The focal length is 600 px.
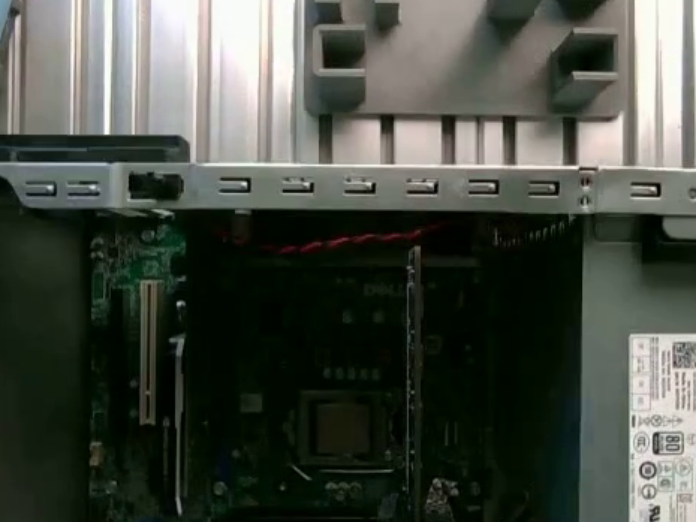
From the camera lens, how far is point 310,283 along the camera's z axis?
36.9 centimetres

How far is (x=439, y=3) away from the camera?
0.38 m

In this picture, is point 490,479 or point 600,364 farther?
point 490,479

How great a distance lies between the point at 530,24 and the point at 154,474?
1.210ft

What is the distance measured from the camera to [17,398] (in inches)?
11.94

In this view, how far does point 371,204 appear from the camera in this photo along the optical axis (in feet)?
0.69

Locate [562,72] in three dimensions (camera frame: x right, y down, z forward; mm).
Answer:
(134, -118, 368)

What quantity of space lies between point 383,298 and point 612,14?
0.774ft

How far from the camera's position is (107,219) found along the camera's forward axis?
37.3 centimetres

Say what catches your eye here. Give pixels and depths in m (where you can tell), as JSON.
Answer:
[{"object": "silver power supply", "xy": [677, 428], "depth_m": 0.219}, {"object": "ram", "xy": [415, 355]}]

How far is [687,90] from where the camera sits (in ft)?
1.25

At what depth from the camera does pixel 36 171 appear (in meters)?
0.21

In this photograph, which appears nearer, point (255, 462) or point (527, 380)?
point (527, 380)

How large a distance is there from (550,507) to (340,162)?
9.27 inches

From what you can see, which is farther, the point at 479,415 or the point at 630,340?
the point at 479,415

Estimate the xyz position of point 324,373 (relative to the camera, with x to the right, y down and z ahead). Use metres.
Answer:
(-0.014, 0.069, 0.362)

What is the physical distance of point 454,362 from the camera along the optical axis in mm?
364

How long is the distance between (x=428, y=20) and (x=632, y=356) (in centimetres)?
25.5
